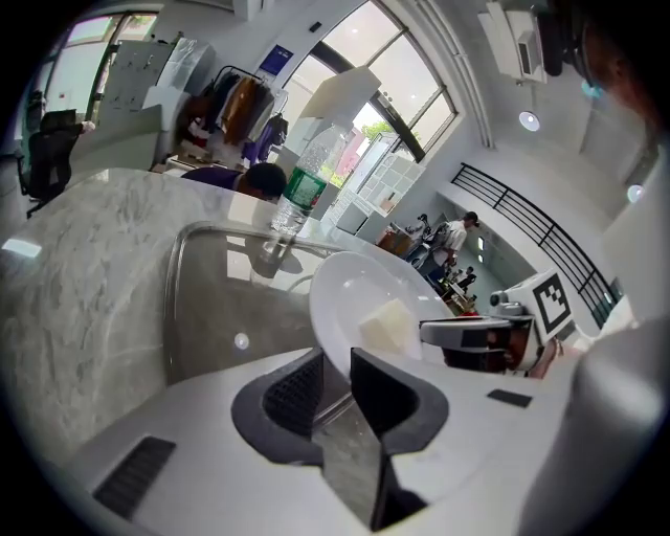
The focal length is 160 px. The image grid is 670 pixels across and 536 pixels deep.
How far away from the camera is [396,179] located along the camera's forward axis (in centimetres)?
268.5

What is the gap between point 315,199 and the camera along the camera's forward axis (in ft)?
0.872

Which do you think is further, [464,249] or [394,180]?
[464,249]

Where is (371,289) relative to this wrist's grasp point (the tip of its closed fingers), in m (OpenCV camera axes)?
(0.028, -0.032, 0.054)

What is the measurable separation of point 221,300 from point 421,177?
322.5 centimetres

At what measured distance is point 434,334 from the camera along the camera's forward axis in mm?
164

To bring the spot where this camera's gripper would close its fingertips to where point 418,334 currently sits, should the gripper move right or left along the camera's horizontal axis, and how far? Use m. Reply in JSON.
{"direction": "right", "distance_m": 0.089}

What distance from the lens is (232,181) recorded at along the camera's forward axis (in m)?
0.674

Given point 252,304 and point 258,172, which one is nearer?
point 252,304

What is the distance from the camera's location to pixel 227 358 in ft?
0.333

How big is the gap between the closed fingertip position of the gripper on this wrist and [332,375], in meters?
0.068

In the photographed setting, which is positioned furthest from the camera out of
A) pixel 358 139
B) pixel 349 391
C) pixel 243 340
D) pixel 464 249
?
pixel 464 249

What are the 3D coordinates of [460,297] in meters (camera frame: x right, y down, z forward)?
(2.540, 0.596, 2.757)

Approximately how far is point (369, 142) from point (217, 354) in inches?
181.05

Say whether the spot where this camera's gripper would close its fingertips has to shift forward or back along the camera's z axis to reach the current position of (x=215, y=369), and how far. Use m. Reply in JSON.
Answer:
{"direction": "back", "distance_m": 0.020}

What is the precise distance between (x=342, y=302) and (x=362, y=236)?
9.439ft

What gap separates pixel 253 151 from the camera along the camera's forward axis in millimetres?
1779

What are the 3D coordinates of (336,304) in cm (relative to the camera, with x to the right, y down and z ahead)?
(-0.1, 3.0, 13.2)

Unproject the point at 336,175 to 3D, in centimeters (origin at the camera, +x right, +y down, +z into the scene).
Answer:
(-2.2, -234.9, 359.4)

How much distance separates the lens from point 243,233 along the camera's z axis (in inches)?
8.65

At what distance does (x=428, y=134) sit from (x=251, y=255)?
5.249 meters

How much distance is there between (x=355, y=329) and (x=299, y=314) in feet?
0.252

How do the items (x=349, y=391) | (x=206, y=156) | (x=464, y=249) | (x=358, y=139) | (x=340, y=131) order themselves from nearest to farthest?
1. (x=349, y=391)
2. (x=340, y=131)
3. (x=206, y=156)
4. (x=358, y=139)
5. (x=464, y=249)

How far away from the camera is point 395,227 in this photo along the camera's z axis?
12.951ft

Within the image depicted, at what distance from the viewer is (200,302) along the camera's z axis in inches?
4.61

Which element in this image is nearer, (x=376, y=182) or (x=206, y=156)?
(x=206, y=156)

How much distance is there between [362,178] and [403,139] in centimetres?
141.5
